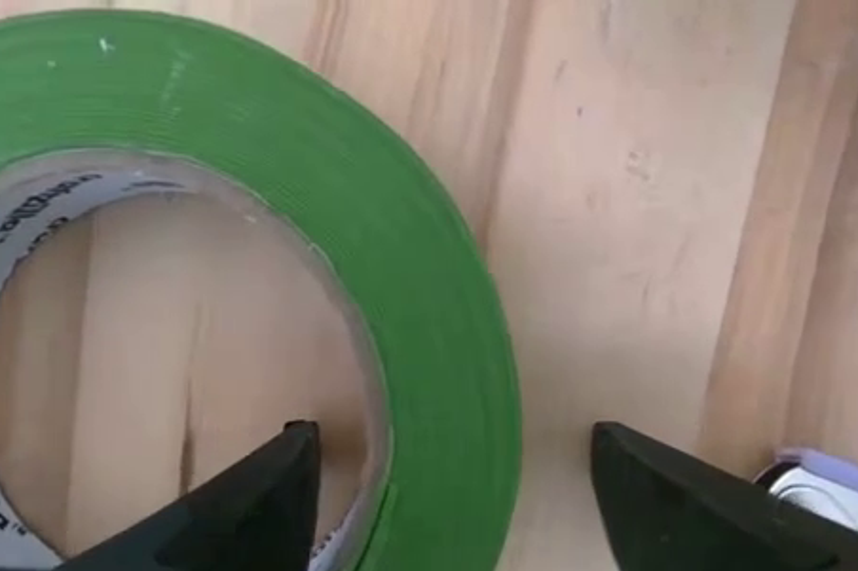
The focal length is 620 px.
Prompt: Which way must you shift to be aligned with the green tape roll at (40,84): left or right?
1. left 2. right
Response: 1

